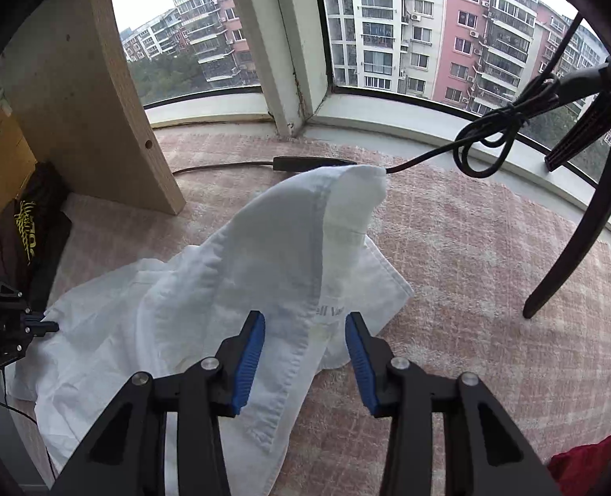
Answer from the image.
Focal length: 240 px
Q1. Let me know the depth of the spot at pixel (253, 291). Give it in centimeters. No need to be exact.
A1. 13 cm

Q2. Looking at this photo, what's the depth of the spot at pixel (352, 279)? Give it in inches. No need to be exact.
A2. 5 in

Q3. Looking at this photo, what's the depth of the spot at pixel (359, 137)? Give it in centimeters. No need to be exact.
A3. 20 cm

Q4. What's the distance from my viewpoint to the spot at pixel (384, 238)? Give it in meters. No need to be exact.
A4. 0.15 m

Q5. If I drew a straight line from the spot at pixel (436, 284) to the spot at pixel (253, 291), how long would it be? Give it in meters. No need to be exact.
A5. 0.11 m

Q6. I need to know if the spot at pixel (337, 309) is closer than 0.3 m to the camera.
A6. Yes

